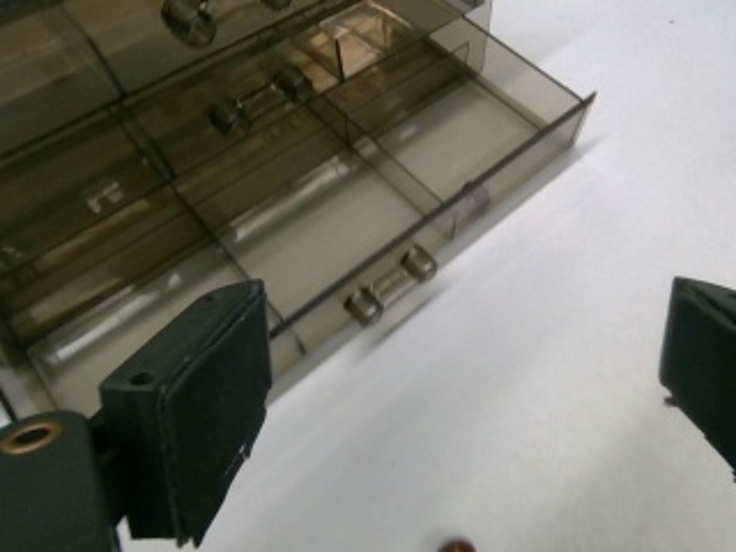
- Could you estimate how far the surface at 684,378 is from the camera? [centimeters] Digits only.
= 8.1
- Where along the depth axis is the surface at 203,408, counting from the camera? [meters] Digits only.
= 0.072
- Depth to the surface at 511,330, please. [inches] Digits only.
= 7.0
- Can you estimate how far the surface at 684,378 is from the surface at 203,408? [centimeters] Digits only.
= 7.8
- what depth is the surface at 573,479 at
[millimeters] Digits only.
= 152
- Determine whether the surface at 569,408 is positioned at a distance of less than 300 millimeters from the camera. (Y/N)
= Y
